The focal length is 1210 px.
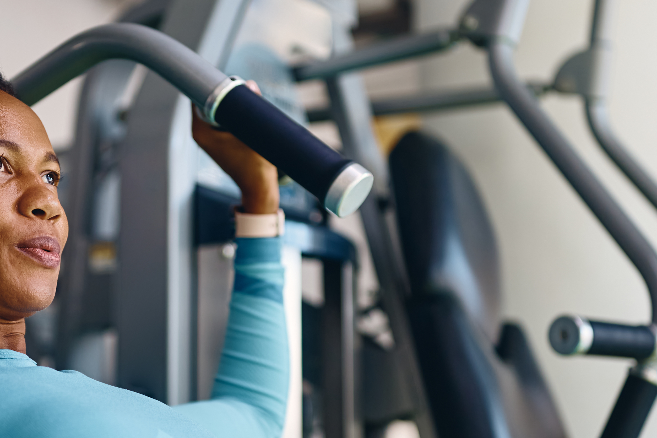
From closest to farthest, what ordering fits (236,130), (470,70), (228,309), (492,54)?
1. (236,130)
2. (228,309)
3. (492,54)
4. (470,70)

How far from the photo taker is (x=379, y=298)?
6.62ft

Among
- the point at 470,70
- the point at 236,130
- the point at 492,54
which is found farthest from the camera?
the point at 470,70

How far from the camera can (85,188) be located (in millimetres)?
2080

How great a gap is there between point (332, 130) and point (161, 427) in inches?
224

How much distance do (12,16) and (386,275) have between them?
3.90 metres

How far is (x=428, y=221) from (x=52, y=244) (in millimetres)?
1016

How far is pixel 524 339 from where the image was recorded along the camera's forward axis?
6.64 feet

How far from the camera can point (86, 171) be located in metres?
2.09

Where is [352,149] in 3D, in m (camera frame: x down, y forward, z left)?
(-0.12, 2.12, -0.04)

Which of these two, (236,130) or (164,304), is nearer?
(236,130)

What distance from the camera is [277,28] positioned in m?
1.99

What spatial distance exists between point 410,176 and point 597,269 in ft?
1.55

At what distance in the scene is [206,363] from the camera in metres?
1.60

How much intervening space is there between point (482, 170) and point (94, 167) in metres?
0.75

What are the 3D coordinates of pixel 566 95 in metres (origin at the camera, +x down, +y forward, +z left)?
(-0.21, 2.08, -0.39)

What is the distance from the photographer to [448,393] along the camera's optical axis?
1.83 m

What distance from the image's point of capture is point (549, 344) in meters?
1.71

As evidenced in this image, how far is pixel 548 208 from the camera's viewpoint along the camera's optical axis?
2285mm

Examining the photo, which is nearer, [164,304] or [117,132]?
[164,304]

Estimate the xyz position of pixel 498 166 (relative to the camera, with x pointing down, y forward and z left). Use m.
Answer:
(-0.10, 2.35, -0.32)

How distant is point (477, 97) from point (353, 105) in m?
0.21

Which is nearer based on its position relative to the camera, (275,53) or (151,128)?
(151,128)
